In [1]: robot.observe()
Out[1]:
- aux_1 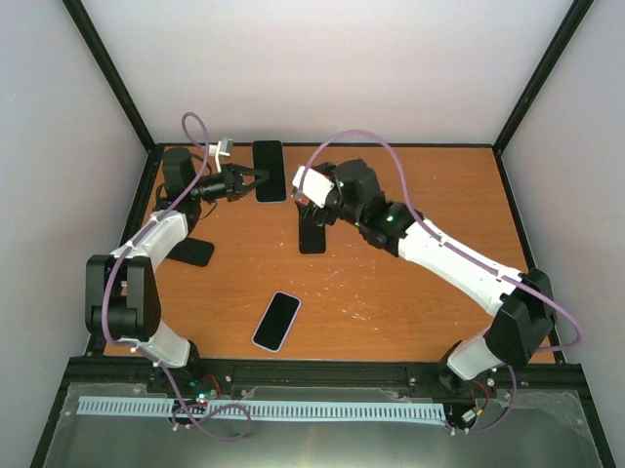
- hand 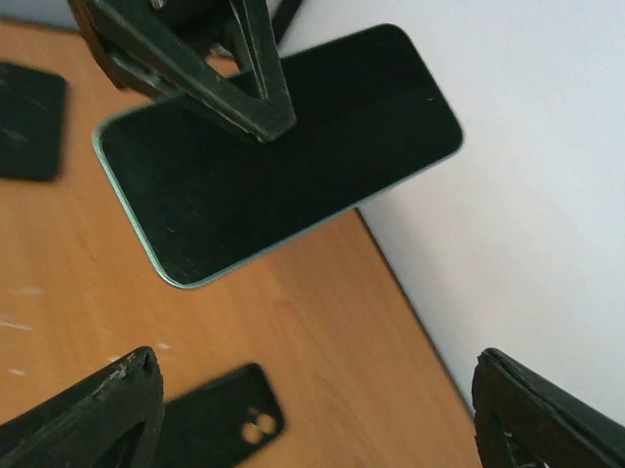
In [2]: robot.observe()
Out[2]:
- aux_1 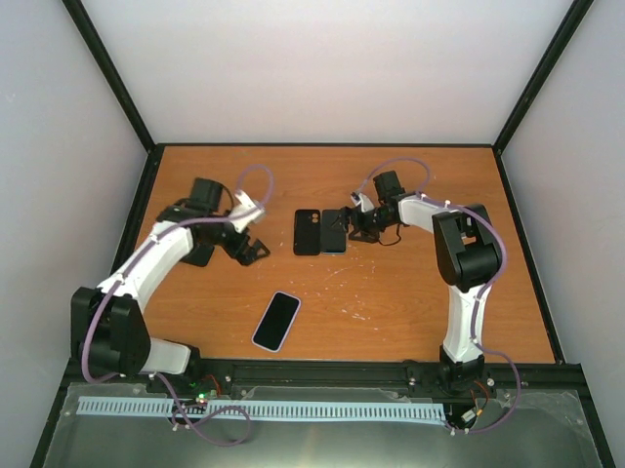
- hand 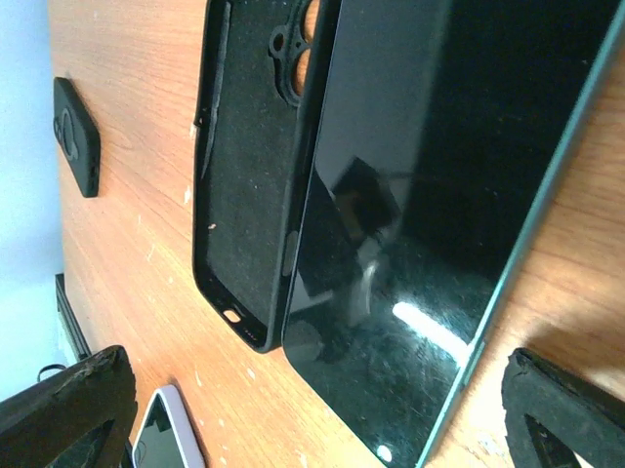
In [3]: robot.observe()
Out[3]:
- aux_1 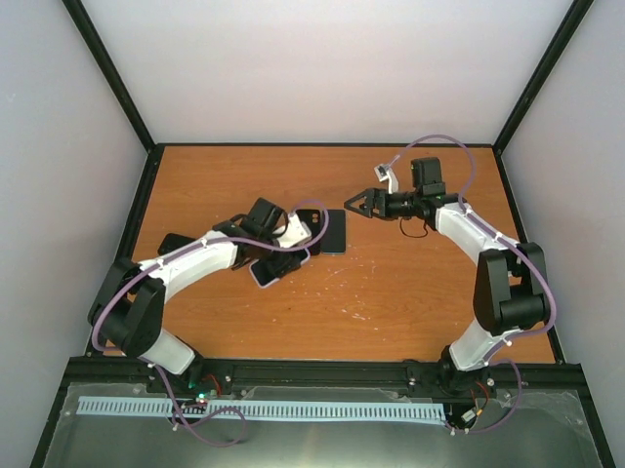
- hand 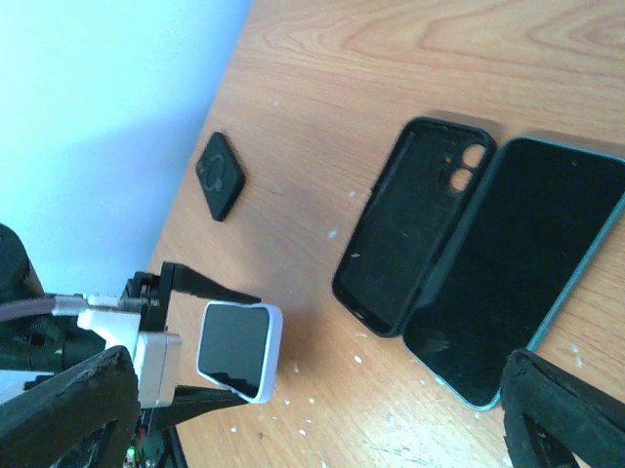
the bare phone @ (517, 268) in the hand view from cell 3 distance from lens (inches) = 8.0
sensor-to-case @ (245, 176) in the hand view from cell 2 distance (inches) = 6.7
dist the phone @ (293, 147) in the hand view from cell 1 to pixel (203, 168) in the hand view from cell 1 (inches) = 1.4
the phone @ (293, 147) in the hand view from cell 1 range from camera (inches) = 5.9
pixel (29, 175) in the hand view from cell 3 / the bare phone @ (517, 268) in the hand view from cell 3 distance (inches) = 28.6
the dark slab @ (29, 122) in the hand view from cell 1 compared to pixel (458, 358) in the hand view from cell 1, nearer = dark slab @ (29, 122) in the hand view from cell 1
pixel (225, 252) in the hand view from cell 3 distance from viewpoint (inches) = 19.1
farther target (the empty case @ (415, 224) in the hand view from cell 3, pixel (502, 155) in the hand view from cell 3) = empty case @ (415, 224) in the hand view from cell 3
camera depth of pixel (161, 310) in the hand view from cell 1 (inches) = 14.6
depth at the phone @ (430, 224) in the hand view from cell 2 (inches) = 3.9
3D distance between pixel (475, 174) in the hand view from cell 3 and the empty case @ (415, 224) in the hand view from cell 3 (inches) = 2.1
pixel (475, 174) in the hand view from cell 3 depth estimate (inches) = 9.2
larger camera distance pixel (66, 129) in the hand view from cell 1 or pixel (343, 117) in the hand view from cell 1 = pixel (66, 129) in the hand view from cell 1
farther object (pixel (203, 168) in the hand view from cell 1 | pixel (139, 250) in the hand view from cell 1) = pixel (139, 250) in the hand view from cell 1
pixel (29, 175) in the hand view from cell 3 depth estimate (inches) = 24.7
